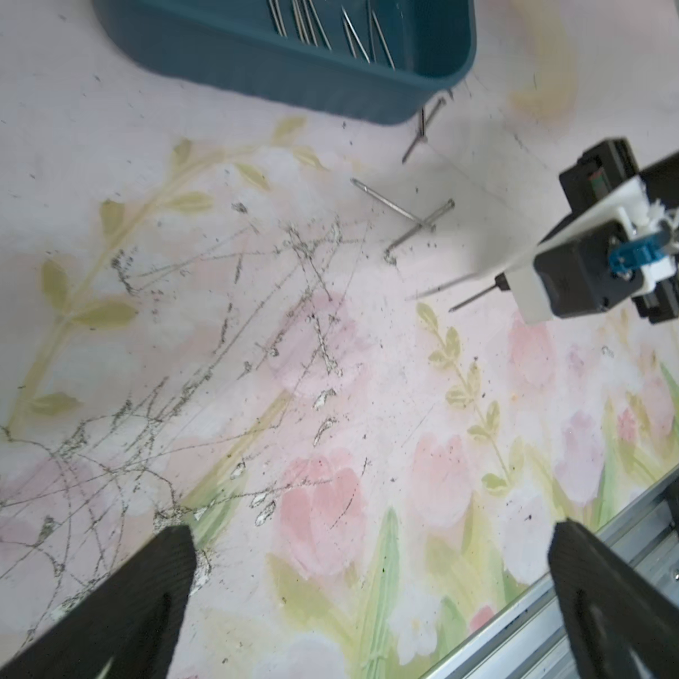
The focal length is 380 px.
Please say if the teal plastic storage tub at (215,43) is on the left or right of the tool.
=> Left.
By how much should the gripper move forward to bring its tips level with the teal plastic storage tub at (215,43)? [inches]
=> Around 7.2 inches.
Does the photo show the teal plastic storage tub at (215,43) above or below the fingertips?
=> Above.
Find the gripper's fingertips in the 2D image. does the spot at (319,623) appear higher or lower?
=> Lower.
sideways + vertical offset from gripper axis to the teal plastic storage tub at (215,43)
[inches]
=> Left by 3.2 inches, then up by 4.9 inches.
